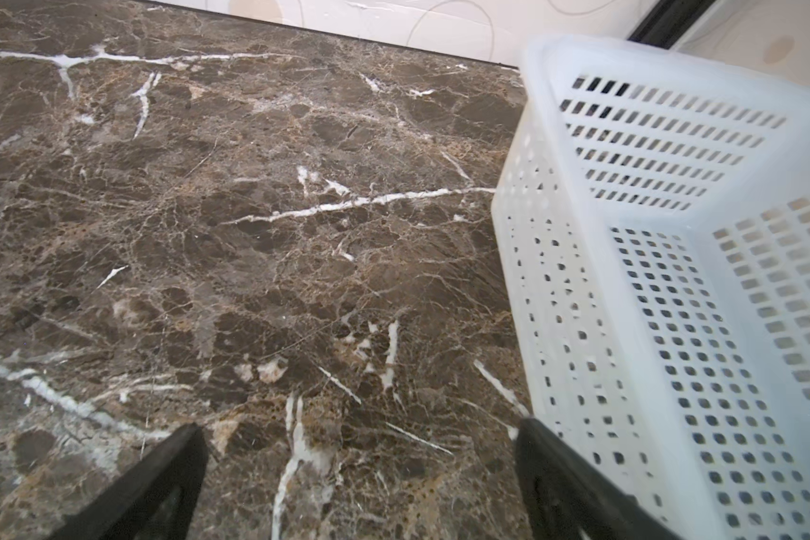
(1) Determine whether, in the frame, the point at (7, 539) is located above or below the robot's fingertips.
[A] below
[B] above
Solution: A
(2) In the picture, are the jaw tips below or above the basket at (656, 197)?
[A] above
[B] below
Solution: B
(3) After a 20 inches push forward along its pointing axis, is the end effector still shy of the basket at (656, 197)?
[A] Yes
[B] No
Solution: B
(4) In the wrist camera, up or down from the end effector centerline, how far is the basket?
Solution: up by 0.5 inches
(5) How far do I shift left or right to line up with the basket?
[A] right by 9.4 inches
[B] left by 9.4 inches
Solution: A
